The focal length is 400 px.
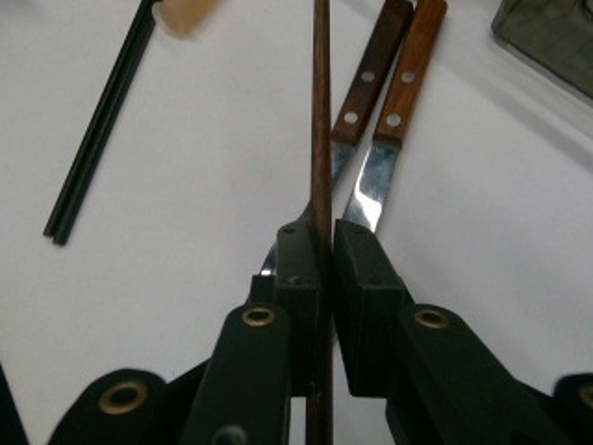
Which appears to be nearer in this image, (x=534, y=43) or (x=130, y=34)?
(x=534, y=43)

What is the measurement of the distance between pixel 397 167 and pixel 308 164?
0.128ft

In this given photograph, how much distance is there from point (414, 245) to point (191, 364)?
0.095 meters

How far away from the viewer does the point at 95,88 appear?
0.213 metres

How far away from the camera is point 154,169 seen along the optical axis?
18.5 centimetres

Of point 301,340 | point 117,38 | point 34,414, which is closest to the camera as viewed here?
point 301,340

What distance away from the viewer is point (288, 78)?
206 mm

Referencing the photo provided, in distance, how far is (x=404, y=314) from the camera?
70 mm

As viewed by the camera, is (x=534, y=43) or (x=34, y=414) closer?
(x=34, y=414)

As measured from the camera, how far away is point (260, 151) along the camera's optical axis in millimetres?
186

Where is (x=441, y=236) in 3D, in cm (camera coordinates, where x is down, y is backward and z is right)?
(0.6, -16.2, 5.8)

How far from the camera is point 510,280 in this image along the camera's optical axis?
0.153 metres

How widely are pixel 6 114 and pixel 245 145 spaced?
13.5 cm

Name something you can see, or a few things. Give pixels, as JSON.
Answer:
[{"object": "thin brown stick", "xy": [319, 112]}]

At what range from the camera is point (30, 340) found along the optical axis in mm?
150

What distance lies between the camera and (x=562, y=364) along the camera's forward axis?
5.50 inches

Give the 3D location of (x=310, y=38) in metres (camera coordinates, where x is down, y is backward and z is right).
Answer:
(-0.101, -0.220, 0.007)

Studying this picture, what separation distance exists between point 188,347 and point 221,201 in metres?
0.062
